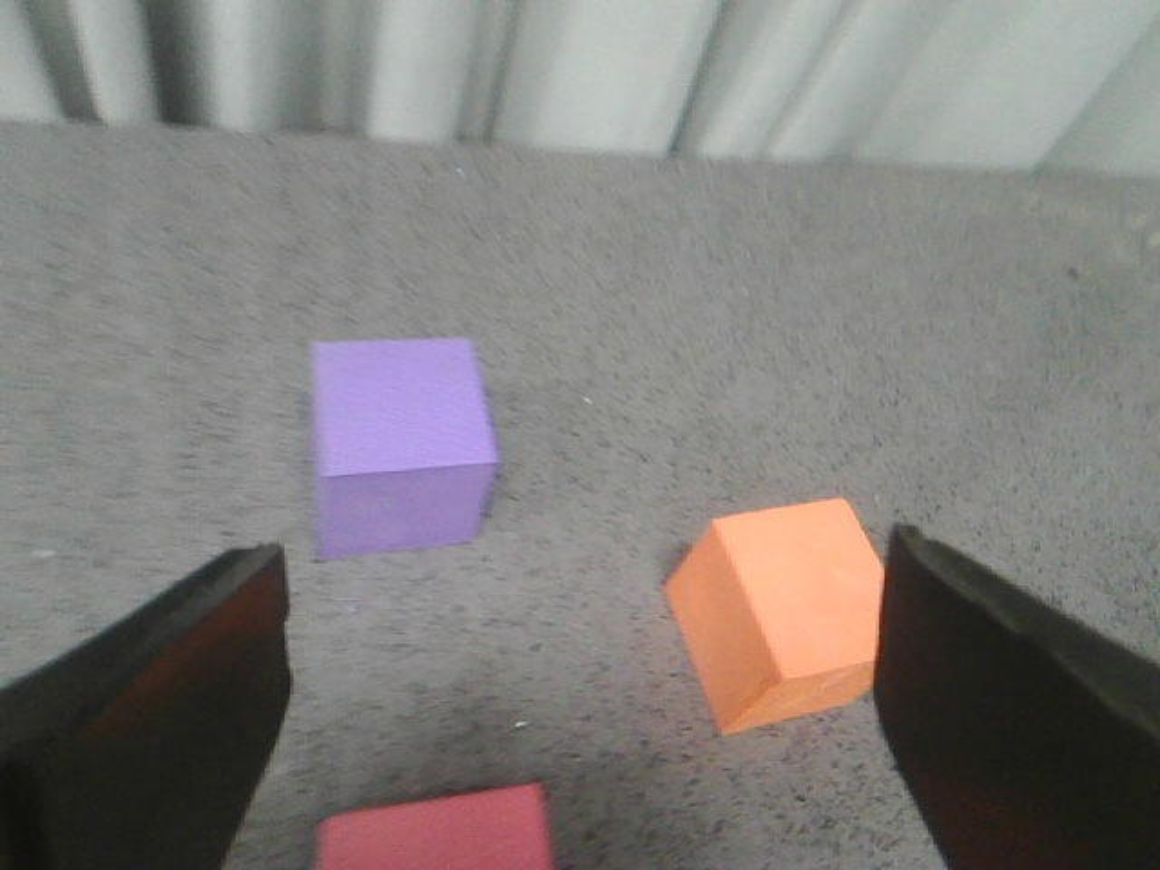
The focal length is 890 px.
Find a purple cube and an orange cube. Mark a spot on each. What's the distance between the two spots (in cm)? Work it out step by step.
Purple cube: at (405, 439), depth ≈ 32.0 cm
Orange cube: at (774, 597), depth ≈ 31.2 cm
Gap in the image plane ≈ 14.2 cm
Depth gap = 32.0 - 31.2 = 0.8 cm
Total distance = √(gap in the image plane² + depth gap²) = √(14.2² + 0.8²) = 14.2 cm
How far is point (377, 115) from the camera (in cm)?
52.6
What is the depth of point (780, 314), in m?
0.503
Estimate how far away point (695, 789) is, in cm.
32.4
